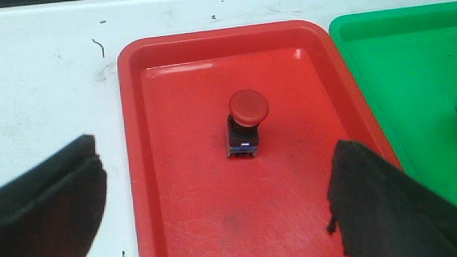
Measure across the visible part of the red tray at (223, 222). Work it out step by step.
Physical span ≈ 25.9 cm
Opposite edges: (131, 176), (389, 146)
Span in the image = √((389 − 131)² + (176 − 146)²) = 260 px
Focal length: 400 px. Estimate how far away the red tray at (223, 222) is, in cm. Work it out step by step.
Distance = focal length × physical span / span in the image = 400 × 25.9 / 260 = 39.8 cm
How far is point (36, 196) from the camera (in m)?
0.077
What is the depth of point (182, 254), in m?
0.358
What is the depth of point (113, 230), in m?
0.367
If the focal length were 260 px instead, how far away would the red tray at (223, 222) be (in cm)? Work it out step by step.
Distance = focal length × physical span / span in the image = 260 × 25.9 / 260 = 25.9 cm
